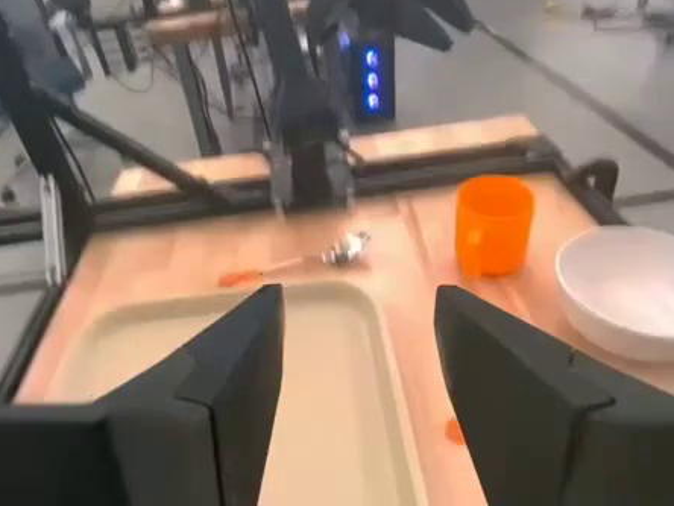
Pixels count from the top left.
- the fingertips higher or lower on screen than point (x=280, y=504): higher
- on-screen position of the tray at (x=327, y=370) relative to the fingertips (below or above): below
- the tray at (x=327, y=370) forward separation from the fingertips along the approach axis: 32.8 centimeters
